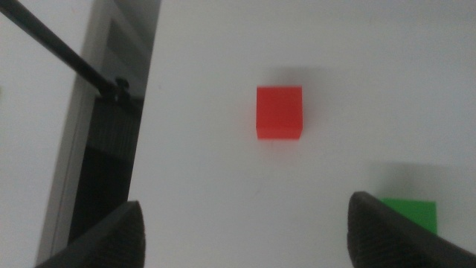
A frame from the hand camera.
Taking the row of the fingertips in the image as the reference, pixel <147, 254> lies below it.
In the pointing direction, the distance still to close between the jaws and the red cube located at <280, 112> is 23.8 cm.
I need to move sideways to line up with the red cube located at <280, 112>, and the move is 4.1 cm to the right.
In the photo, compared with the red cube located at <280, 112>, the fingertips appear lower.
